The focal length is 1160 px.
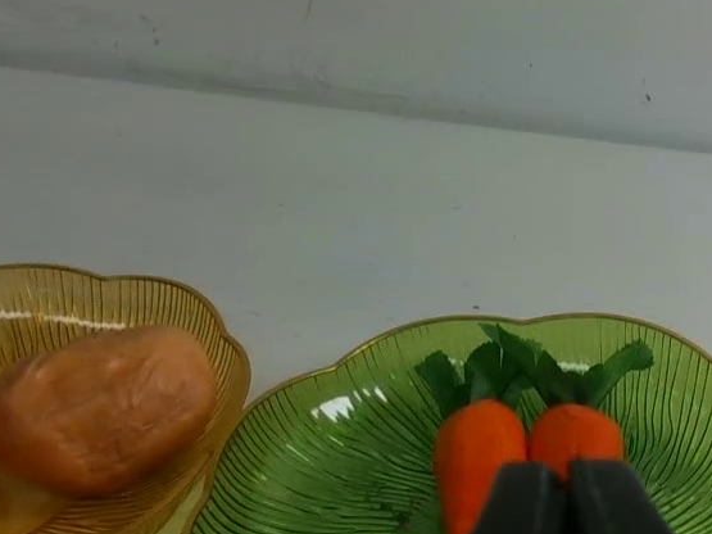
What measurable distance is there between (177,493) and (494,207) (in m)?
0.348

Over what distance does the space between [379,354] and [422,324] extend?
28 mm

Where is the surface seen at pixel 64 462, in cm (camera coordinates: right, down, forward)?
(-11.6, 7.9, 49.7)

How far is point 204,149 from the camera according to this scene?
2.867ft

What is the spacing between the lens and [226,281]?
69.5 centimetres

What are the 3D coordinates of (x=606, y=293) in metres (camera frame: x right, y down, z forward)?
(0.141, 0.015, 0.648)

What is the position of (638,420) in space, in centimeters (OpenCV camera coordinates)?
(12.7, 7.0, 51.6)

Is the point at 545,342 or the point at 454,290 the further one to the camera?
the point at 454,290

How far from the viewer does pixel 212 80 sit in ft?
3.184

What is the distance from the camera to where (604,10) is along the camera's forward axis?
0.796 meters

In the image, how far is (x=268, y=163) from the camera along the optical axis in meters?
0.845

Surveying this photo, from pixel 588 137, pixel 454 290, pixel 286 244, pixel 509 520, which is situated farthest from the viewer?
pixel 588 137

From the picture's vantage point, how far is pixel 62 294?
61.7cm

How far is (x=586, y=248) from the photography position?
69.6 centimetres

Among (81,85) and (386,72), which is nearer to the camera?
(386,72)

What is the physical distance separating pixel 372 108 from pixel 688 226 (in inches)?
11.91

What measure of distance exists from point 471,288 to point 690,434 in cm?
19.2

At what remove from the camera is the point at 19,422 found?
19.60 inches

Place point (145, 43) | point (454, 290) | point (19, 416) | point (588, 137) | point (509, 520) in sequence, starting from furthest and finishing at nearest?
point (145, 43)
point (588, 137)
point (454, 290)
point (19, 416)
point (509, 520)

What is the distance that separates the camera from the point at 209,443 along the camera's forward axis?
50.0cm

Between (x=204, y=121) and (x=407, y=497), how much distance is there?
49.5 cm

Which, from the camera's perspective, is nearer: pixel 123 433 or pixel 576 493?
pixel 576 493
